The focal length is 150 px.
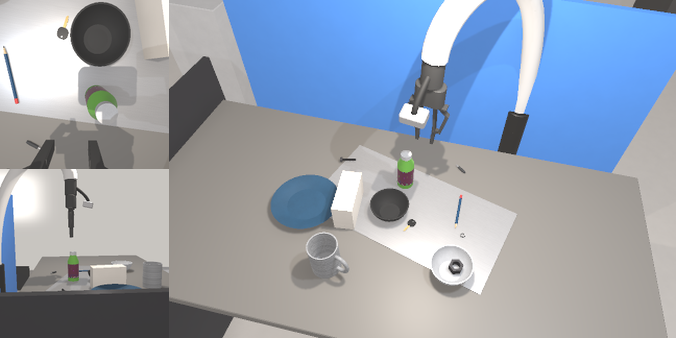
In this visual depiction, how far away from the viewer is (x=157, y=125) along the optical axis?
333 mm

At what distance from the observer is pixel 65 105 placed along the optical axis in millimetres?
319

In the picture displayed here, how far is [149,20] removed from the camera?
0.874 feet

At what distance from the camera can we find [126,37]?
0.913ft

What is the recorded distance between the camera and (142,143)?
338 mm

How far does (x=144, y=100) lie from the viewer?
32.5cm

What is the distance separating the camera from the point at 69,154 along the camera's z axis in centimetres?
33.3

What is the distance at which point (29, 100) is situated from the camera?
314mm
